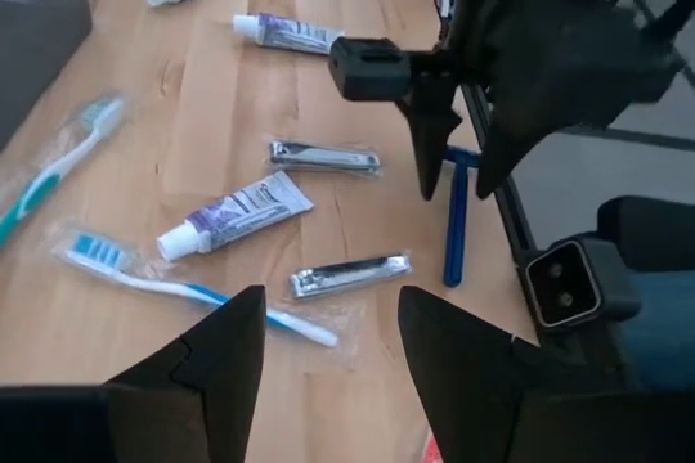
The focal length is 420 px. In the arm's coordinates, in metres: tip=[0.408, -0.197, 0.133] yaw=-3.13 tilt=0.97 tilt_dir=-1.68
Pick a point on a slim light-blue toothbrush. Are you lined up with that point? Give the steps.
Slim light-blue toothbrush: at (101, 117)
Spot straight below the gripper: (274, 414)
Offset right in the image ≈ -0.127 m
Offset up in the image ≈ 0.179 m
Image right, in the arm's axes = (cos(yaw), sin(yaw)) = (cos(-3.13), sin(-3.13)) = (-1.000, -0.012)
Image up, in the arm's axes = (-sin(yaw), cos(yaw)) = (0.012, -1.000)
Move = offset right · image right + offset up · image up = -0.127 · (-1.000, -0.012) + 0.179 · (0.012, -1.000) = (0.129, -0.177) m
Goal = tip + move = (0.408, -0.197) + (0.129, -0.177) = (0.537, -0.374) m
Length of the move = √(0.129² + (-0.177)²) = 0.219 m
Lined up (within 0.02 m)? 0.219 ≥ 0.02, so no
